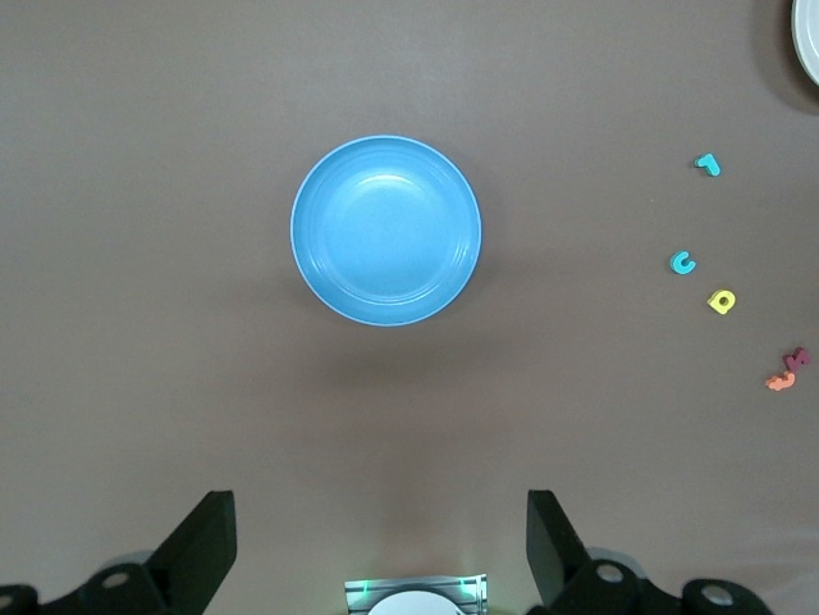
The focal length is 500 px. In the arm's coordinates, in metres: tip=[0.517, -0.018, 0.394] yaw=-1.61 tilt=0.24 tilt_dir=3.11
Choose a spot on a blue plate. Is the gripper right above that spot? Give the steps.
Blue plate: at (385, 223)
Going straight down, the gripper lands at: (402, 255)
Offset right in the picture ≈ -0.016 m
Offset up in the picture ≈ 0.033 m
Picture right, in the arm's axes = (cos(yaw), sin(yaw)) = (cos(-1.61), sin(-1.61)) = (-0.039, -0.999)
Picture up, in the arm's axes = (-sin(yaw), cos(yaw)) = (0.999, -0.039)
Move = offset right · picture right + offset up · picture up = -0.016 · (-0.039, -0.999) + 0.033 · (0.999, -0.039) = (0.034, 0.015) m
Goal = tip + move = (0.517, -0.018) + (0.034, 0.015) = (0.551, -0.003) m
Distance to move = √(0.034² + 0.015²) = 0.037 m
Lined up (within 0.02 m)? 0.037 ≥ 0.02, so no
